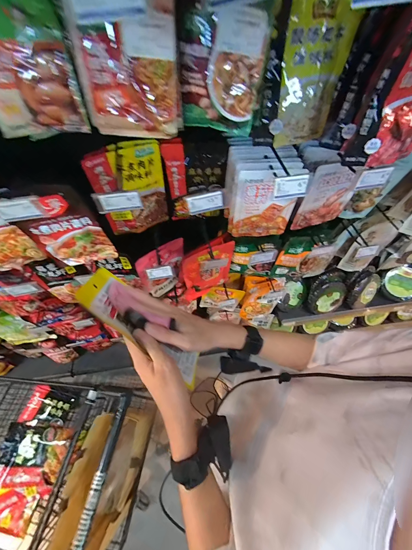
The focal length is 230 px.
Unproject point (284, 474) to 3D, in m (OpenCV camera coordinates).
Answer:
(0.087, 0.222, 0.258)

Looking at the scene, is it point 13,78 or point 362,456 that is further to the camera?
point 13,78

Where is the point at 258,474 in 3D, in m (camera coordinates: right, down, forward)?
(0.068, 0.261, 0.302)

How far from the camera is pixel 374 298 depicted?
1.229 m

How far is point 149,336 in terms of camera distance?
1.126 feet

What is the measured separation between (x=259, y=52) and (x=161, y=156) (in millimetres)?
303

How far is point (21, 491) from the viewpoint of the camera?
66.2 cm

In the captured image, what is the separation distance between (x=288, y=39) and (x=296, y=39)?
0.042ft

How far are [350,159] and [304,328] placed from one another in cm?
116.5

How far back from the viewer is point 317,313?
117.9 cm

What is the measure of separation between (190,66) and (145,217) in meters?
0.379

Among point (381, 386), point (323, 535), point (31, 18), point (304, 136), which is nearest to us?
point (323, 535)

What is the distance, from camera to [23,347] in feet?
3.756

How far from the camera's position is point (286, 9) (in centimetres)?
33.6

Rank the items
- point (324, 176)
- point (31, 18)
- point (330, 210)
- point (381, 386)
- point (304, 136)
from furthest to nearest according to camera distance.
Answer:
point (330, 210) > point (324, 176) > point (304, 136) > point (31, 18) > point (381, 386)

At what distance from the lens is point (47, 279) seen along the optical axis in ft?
2.394

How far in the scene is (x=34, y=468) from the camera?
2.177 ft

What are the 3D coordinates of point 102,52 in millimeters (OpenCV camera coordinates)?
(-132, -285, 296)

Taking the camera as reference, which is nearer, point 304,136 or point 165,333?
point 165,333

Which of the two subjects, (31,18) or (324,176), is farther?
(324,176)

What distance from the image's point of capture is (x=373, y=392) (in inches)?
9.89

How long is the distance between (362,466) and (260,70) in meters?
0.448

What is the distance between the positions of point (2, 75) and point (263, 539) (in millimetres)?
619
